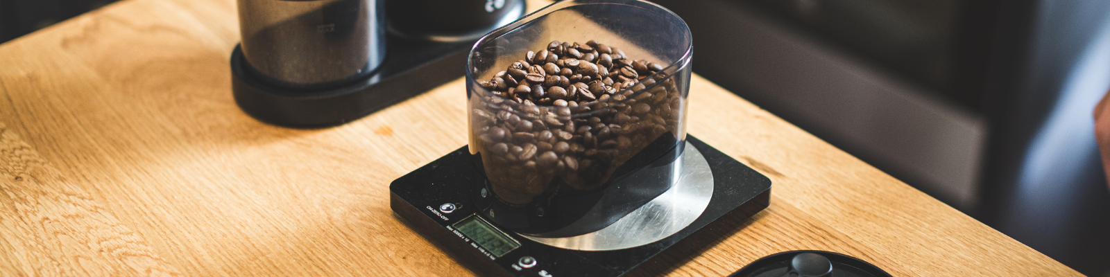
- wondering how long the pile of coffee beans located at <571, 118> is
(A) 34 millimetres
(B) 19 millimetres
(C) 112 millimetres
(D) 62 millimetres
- (C) 112 millimetres
